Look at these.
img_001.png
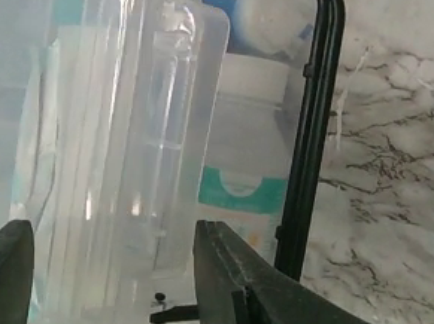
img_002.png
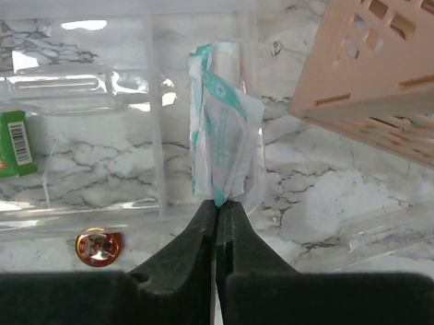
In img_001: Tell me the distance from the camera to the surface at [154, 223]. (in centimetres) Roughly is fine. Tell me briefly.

Approximately 14 centimeters.

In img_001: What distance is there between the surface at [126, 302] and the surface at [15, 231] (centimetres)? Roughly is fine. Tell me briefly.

Roughly 3 centimeters in a straight line.

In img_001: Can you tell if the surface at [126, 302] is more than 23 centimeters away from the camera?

No.

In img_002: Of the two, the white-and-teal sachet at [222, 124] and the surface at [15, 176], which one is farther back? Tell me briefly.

the surface at [15, 176]

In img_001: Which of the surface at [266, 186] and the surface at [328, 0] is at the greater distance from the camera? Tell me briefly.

The surface at [266, 186] is the farther one.

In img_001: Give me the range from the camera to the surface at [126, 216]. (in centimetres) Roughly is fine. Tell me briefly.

14 centimeters, roughly.

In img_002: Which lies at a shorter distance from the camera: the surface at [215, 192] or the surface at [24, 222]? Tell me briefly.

The surface at [215, 192] is in front.

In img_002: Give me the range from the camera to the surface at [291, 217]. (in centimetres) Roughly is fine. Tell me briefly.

I'd estimate 23 centimeters.

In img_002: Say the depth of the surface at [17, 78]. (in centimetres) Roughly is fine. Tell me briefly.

Depth: 21 centimeters.

